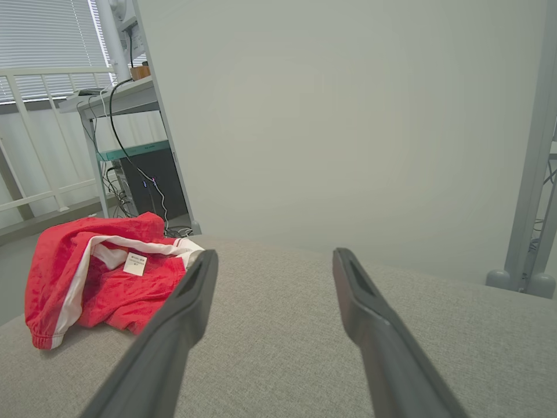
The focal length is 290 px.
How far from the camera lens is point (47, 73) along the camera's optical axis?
207.7 cm

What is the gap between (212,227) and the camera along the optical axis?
3.492 feet

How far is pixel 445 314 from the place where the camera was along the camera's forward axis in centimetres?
30.7

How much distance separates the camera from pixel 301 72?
65.9 centimetres

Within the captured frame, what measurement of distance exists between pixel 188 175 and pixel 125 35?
0.72 m

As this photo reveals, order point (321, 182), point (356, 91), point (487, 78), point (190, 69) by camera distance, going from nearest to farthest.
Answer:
point (487, 78), point (356, 91), point (321, 182), point (190, 69)

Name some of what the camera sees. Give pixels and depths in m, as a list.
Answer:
- garment (98, 278): 0.363 m

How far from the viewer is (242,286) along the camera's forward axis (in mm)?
394

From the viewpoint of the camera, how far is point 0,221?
215.1cm

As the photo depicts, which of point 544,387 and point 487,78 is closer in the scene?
point 544,387

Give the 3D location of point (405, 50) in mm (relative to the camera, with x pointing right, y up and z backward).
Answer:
(235, 293, -529)

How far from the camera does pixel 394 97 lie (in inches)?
22.44

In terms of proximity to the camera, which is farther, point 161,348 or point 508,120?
point 508,120

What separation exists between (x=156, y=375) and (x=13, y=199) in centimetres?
299.1

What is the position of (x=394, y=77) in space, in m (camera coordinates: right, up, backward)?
(0.225, 0.254, -0.556)

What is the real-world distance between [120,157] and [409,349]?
1.52m

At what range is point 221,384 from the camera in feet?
0.81

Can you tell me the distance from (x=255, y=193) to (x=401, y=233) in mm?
427
